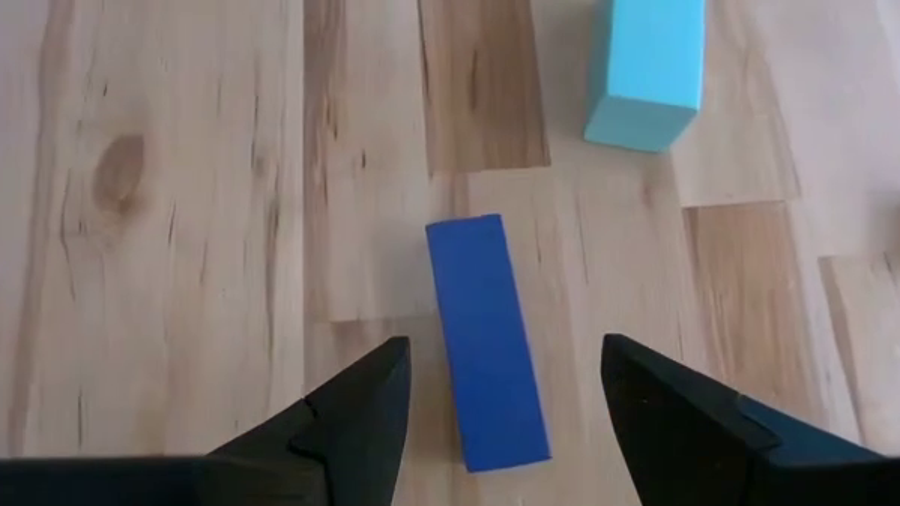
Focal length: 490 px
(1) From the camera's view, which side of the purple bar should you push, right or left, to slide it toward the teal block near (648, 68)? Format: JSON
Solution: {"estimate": "left"}
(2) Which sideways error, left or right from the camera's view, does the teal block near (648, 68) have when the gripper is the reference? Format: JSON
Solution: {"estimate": "right"}
